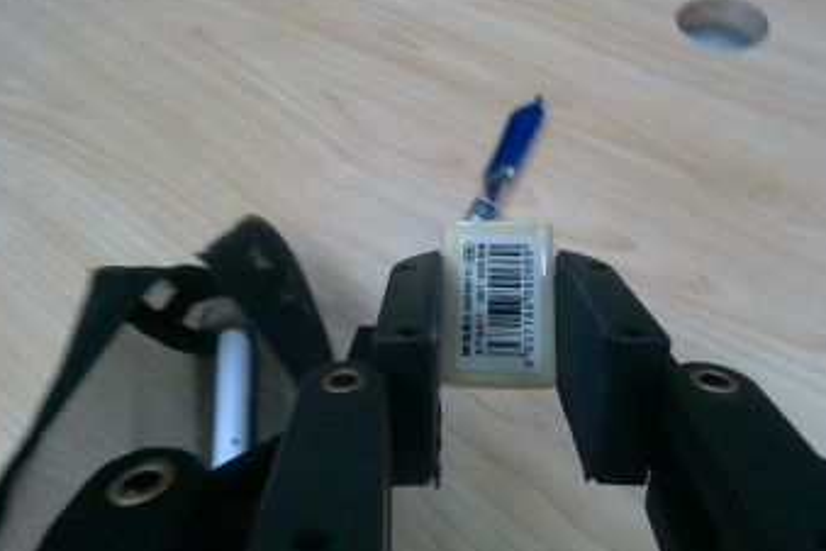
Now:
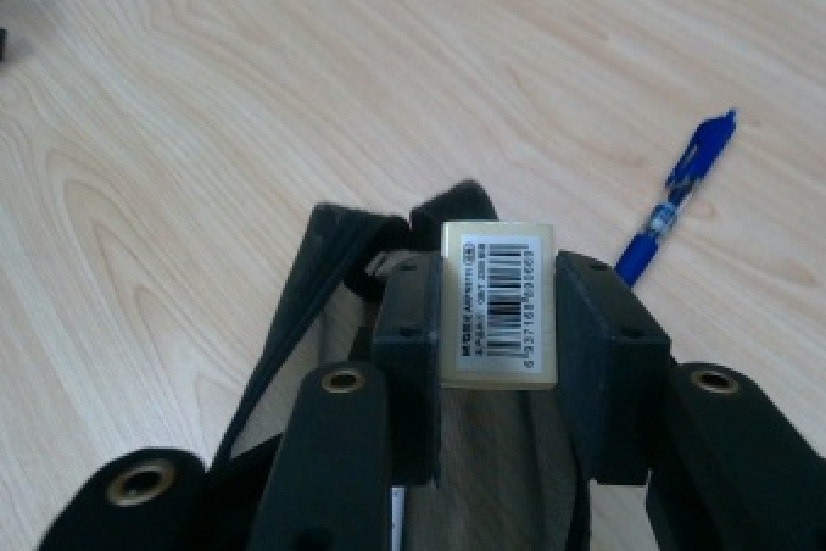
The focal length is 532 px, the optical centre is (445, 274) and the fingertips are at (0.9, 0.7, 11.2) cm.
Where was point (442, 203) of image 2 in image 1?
[227, 246]
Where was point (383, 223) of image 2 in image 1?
[171, 274]
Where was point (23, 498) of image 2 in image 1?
out of view
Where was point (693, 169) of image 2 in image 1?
[504, 159]
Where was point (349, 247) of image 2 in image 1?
[125, 306]
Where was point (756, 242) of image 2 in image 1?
[575, 218]
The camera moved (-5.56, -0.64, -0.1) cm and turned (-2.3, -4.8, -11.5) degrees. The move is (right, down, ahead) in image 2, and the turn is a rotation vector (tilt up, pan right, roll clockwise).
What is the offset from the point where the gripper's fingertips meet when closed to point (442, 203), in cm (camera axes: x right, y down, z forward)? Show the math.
Same point in image 1: (227, 246)
Lens distortion: small
Corrected for the turn = (227, 246) rotated by (2.3, 4.8, 11.5) degrees = (288, 188)
Shift in x = 288 - 442 = -154 px
Pixels from centre = 288 - 445 = -157 px
Depth = (focal length × move right - pixels from centre × move ahead) / shift = (532 × (-5.56) - (-157) × (-0.1)) / (-154) = (-2957.92 - 15.7) / (-154) = -2973.62 / (-154) = 19.3 cm
Right of the camera = (x - centre x) × depth / focal length = (442 - 445) × 19.3 / 532 = -0.1 cm
Down from the camera = (y - centre y) × depth / focal length = (203 - 274) × 19.3 / 532 = -2.6 cm
Offset = (right, down, depth) - fingertips = (-0.1, -2.6, 19.3) - (0.9, 0.7, 11.2) = (-1.0, -3.3, 8.1) cm
Between the fingers? no
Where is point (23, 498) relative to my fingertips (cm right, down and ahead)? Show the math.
Same point in image 1: out of view, so can't triangulate
Depth by eye ≈ 20.7 cm
Right of the camera ≈ -16.6 cm
Down from the camera ≈ 8.8 cm
Offset = (right, down, depth) - fingertips = (-16.6, 8.8, 20.7) - (0.9, 0.7, 11.2) = (-17.5, 8.1, 9.5) cm
Between the fingers? no
